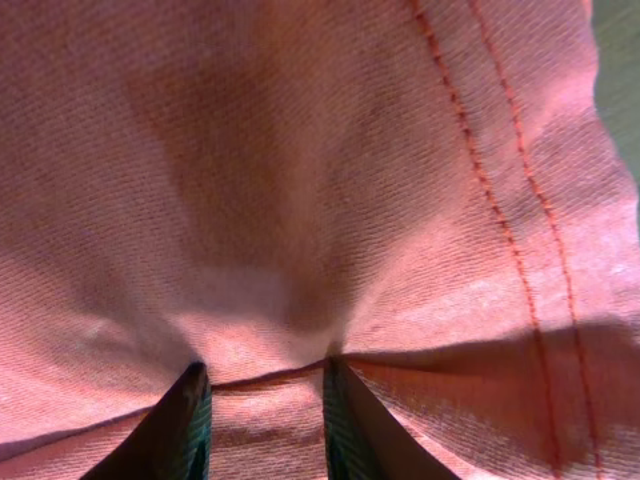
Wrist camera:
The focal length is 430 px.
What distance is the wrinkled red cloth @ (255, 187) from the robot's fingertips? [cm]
~4.9 centimeters
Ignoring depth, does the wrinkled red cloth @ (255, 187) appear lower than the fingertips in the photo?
no
